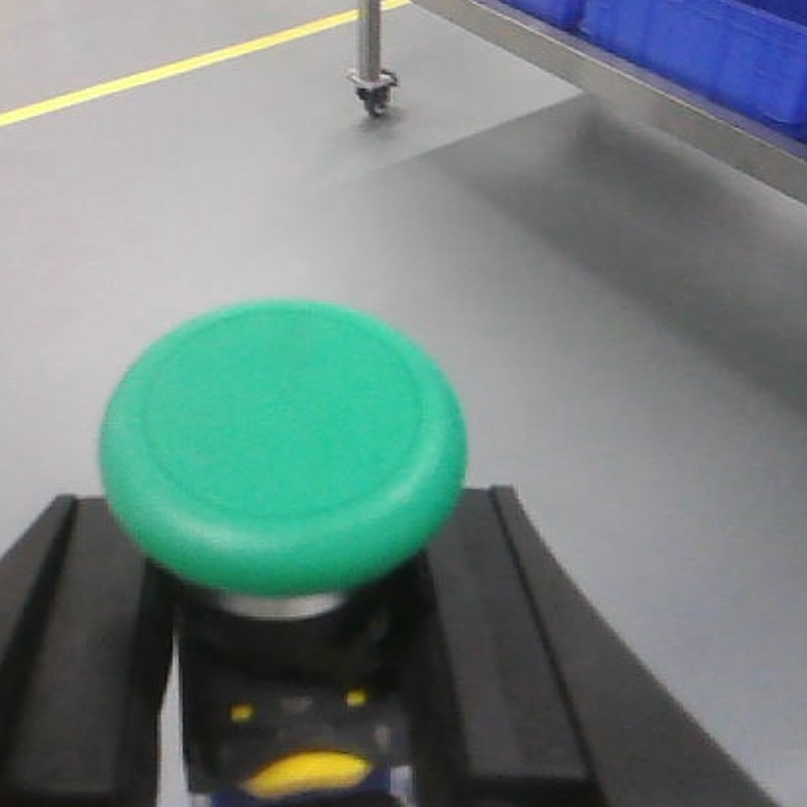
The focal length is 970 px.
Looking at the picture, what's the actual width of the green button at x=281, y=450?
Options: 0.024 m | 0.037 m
0.037 m
